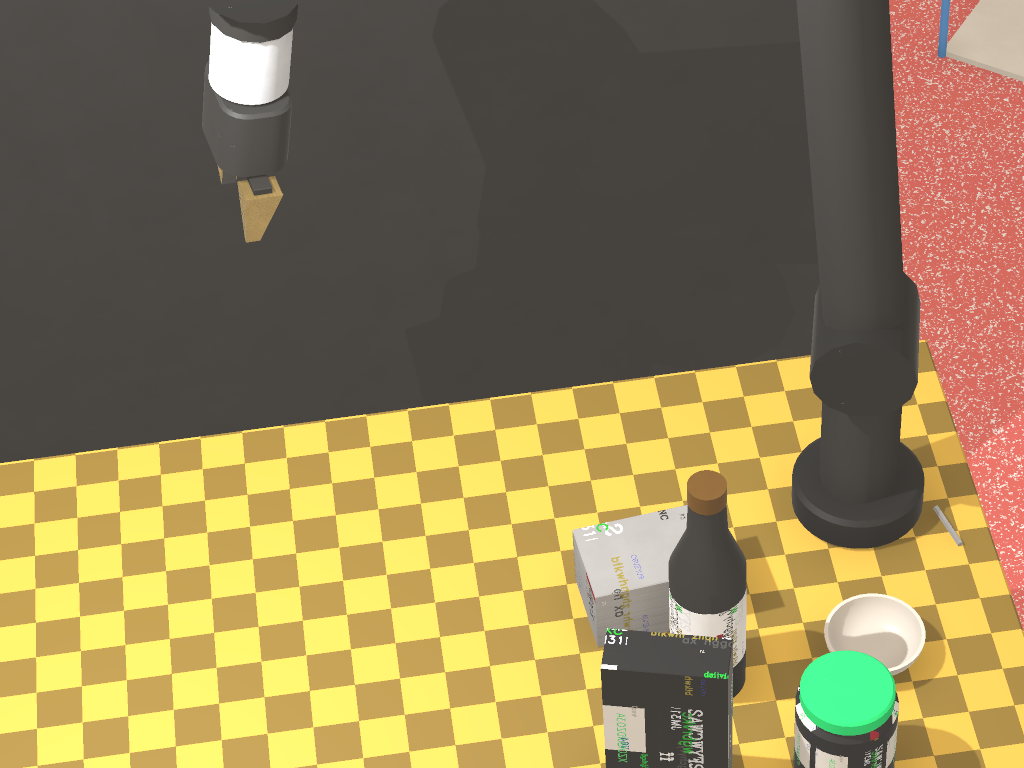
camera to the bottle at (709,572) distance pls
=> ~2.07 m
How far from the camera would you say the surface at (405,191) is?
=> ~2.61 m
Along the viewing direction, how far away is the surface at (318,508)?
=> ~2.35 m
